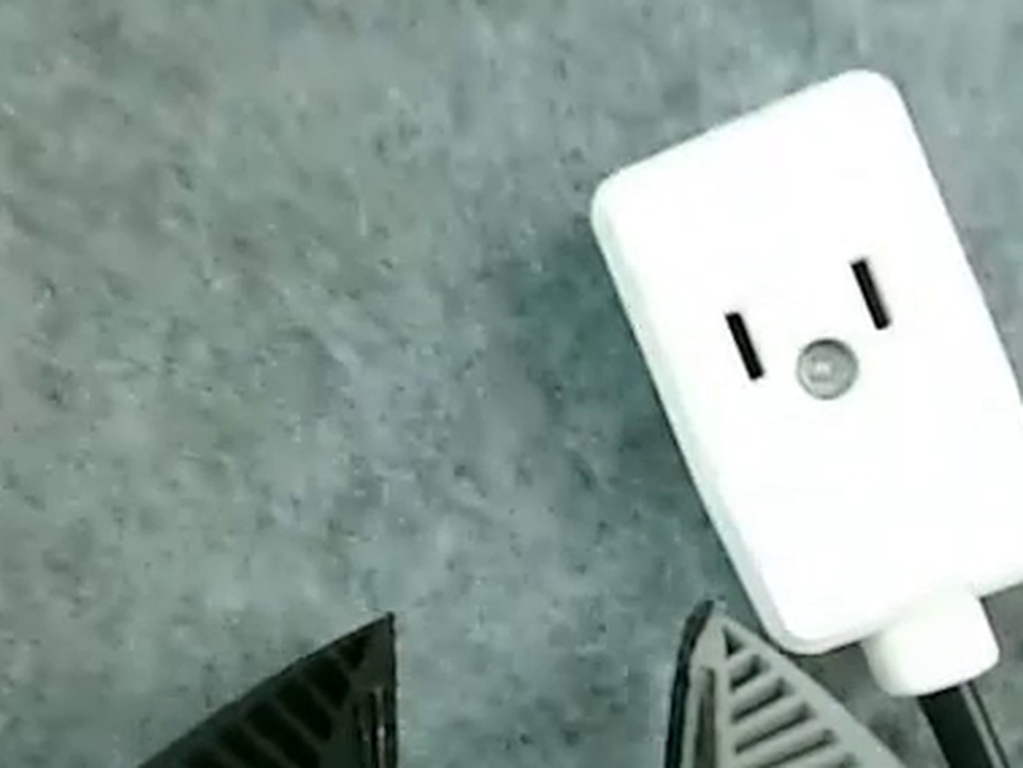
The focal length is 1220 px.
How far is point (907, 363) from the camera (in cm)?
10.8
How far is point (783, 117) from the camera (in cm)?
11.0
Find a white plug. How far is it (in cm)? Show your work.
Position in the image: (807, 306)
Edge pixels: (731, 122), (956, 682)
Size in the image = √((956 − 731)² + (682 − 122)²) = 604 px
Real size ≈ 5.6 cm
Depth = focal length × real size ÷ size in the image = 1220 × 5.6 ÷ 604 = 11.3 cm
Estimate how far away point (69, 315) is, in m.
0.149
